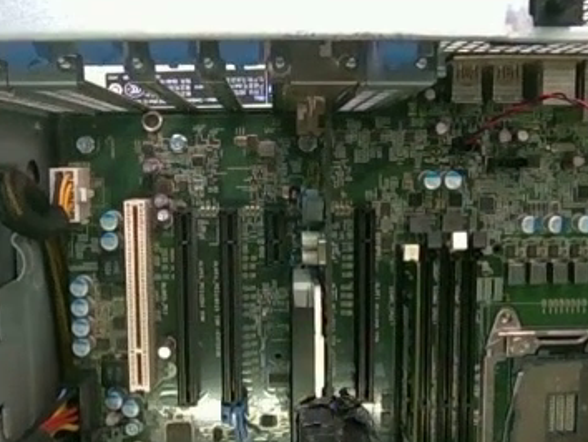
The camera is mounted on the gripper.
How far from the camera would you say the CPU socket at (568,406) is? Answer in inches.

Approximately 12.2 inches.

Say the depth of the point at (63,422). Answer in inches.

That's 10.7 inches.

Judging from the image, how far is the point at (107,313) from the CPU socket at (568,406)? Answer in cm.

I'd say 22.2 centimeters.

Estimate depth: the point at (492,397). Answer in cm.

Approximately 30.9 centimeters.

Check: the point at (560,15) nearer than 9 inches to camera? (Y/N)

Y.

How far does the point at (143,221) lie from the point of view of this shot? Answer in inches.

It's about 11.3 inches away.

